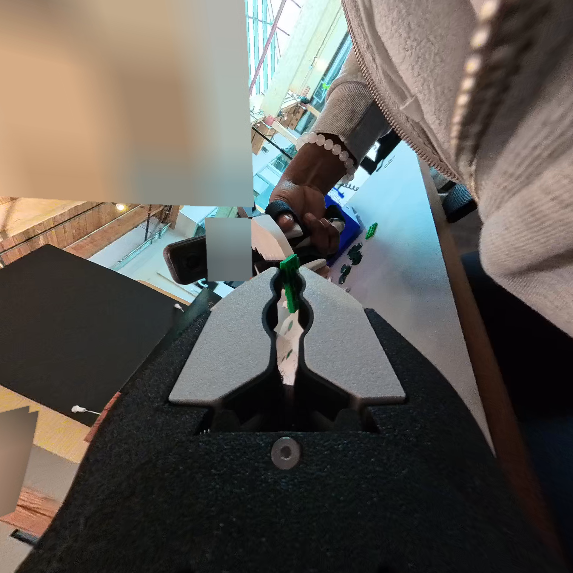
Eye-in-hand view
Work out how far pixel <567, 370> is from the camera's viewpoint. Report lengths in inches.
Somewhere near 6.5in.
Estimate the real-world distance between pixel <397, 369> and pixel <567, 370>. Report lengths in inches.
approx 7.4in
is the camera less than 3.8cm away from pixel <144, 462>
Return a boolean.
false
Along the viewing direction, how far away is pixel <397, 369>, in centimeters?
Around 7.1cm.
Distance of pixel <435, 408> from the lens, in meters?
I'd estimate 0.061m.
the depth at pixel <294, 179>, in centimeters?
About 27.8cm.
